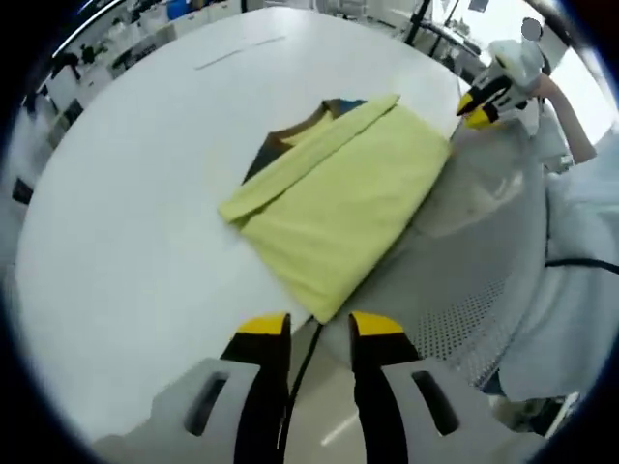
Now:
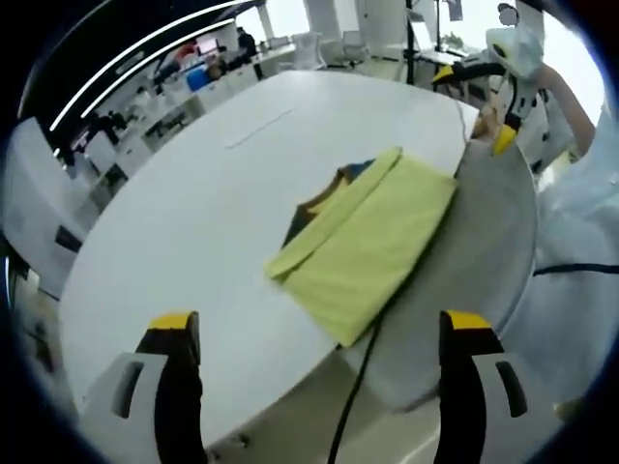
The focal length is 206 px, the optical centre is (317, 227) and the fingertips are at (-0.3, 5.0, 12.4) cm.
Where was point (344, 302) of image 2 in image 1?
[319, 260]
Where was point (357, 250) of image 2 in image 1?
[339, 197]
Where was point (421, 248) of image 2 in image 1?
[414, 208]
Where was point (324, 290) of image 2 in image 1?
[293, 242]
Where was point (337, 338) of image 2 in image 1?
[308, 307]
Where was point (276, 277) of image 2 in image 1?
[233, 221]
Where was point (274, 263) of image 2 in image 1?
[230, 202]
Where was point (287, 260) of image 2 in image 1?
[248, 200]
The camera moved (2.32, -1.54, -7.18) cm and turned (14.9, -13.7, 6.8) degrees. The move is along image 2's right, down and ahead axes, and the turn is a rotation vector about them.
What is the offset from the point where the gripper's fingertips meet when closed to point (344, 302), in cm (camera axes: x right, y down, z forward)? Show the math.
Same point in image 1: (319, 260)
Lens distortion: small
Without the rotation = (319, 260) rotated by (-14.9, 13.7, -6.8) degrees = (380, 317)
Shift in x = 380 - 344 = 36 px
Pixels from centre = 380 - 317 = 63 px
Depth = (focal length * move right - pixels from centre * move ahead) / shift = (206 * 2.32 - 63 * (-7.18)) / 36 = (477.92 - (-452.34)) / 36 = 930.26 / 36 = 25.8 cm
Right of the camera ~ 3.6 cm
Down from the camera ~ 9.9 cm
Offset = (right, down, depth) - fingertips = (3.6, 9.9, 25.8) - (-0.3, 5.0, 12.4) = (3.9, 4.9, 13.4) cm
Between the fingers? no
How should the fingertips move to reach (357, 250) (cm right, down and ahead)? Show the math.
Same point in image 1: (339, 197)
Lens distortion: small
Without the rotation = (339, 197) rotated by (-14.9, 13.7, -6.8) degrees = (390, 245)
Shift in x = 390 - 357 = 33 px
Pixels from centre = 390 - 317 = 73 px
Depth = (focal length * move right - pixels from centre * move ahead) / shift = (206 * 2.32 - 73 * (-7.18)) / 33 = (477.92 - (-524.14)) / 33 = 1002.06 / 33 = 30.4 cm
Right of the camera ~ 6.0 cm
Down from the camera ~ 3.5 cm
Offset = (right, down, depth) - fingertips = (6.0, 3.5, 30.4) - (-0.3, 5.0, 12.4) = (6.3, -1.5, 18.0) cm
Between the fingers? no
